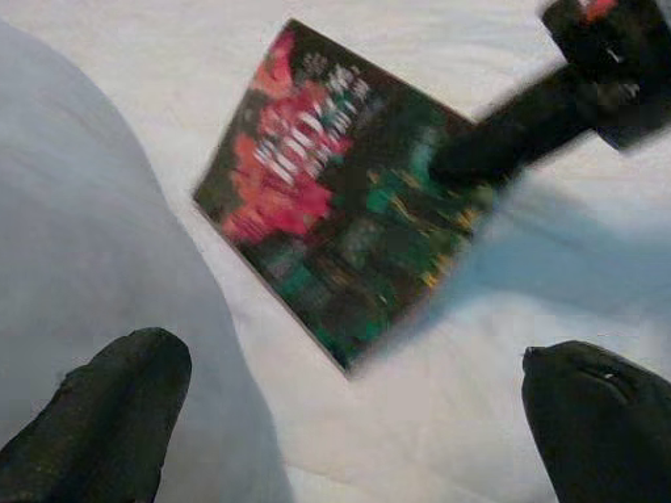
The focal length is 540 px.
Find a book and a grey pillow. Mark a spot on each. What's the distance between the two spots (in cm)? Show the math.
Book: pixel (319, 189), depth ≈ 32.8 cm
Grey pillow: pixel (36, 246), depth ≈ 20.2 cm
Offset in the image plane ≈ 12.1 cm
Depth offset = 32.8 − 20.2 = 12.6 cm
Total distance = √(offset in the image plane² + depth offset²) = √(12.1² + 12.6²) = 17.5 cm
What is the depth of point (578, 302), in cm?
31.1
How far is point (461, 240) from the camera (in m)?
0.27
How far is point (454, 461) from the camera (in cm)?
26.9
